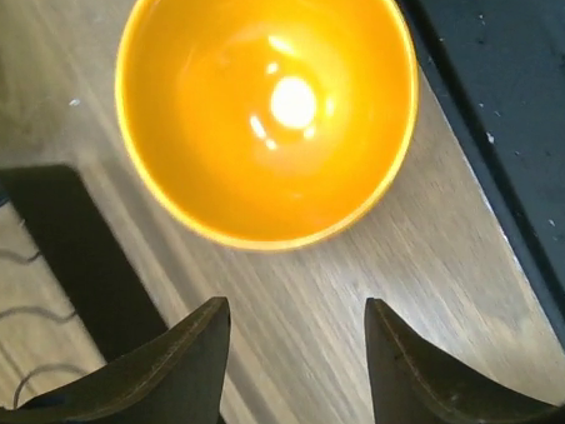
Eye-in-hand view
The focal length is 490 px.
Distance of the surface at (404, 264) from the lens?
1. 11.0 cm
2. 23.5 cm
2
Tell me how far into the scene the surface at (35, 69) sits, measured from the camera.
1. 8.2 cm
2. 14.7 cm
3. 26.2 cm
3
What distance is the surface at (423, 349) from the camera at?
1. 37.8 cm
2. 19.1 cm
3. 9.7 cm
3
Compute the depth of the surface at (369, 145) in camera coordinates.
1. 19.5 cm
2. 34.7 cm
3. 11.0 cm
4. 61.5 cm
1
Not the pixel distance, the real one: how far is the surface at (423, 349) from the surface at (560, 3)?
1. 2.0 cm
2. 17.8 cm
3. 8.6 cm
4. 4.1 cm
2
